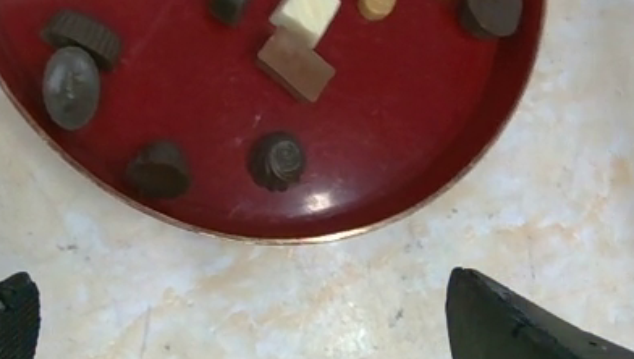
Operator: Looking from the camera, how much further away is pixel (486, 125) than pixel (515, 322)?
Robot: It's 0.262 meters farther away.
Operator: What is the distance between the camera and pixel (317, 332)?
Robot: 0.354 meters from the camera.
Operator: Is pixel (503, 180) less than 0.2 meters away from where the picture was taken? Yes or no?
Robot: no
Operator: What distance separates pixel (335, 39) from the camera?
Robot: The depth is 0.370 meters.
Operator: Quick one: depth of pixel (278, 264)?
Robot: 0.351 meters.
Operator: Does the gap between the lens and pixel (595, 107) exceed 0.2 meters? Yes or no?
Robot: yes
